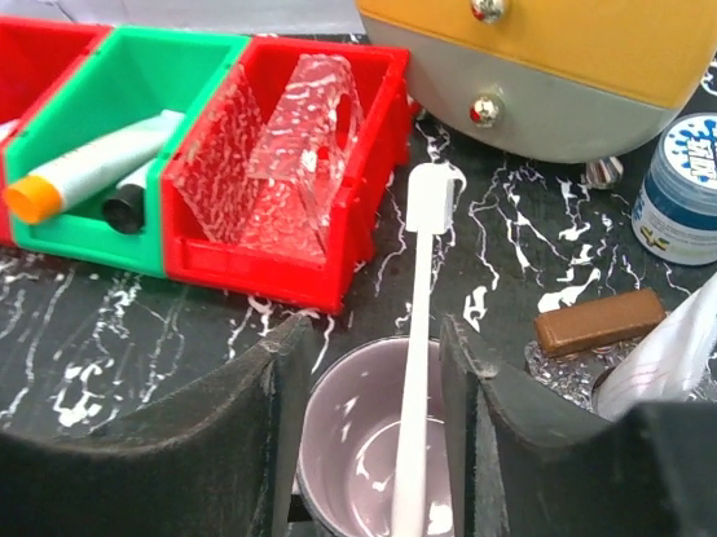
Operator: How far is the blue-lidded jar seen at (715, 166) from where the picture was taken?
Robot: Roughly 31 centimeters from the viewpoint.
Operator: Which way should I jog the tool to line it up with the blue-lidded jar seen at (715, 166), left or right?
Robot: That's right.
